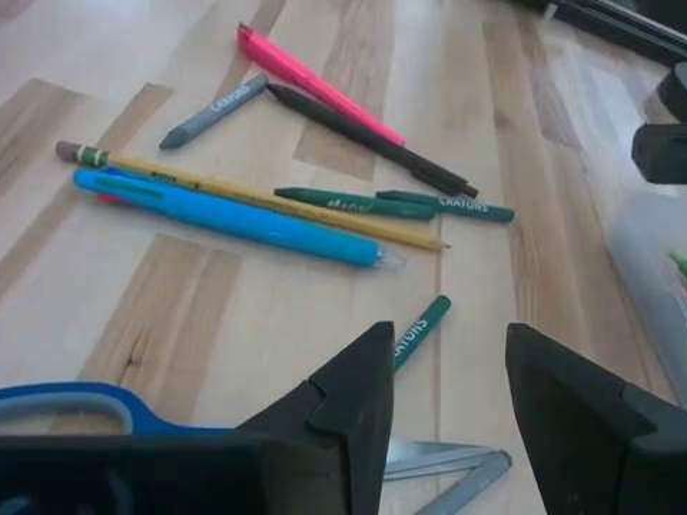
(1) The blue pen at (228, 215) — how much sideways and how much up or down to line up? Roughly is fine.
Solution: Left by 9 centimeters and up by 0 centimeters
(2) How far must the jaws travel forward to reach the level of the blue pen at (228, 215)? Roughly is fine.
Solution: 11 centimeters
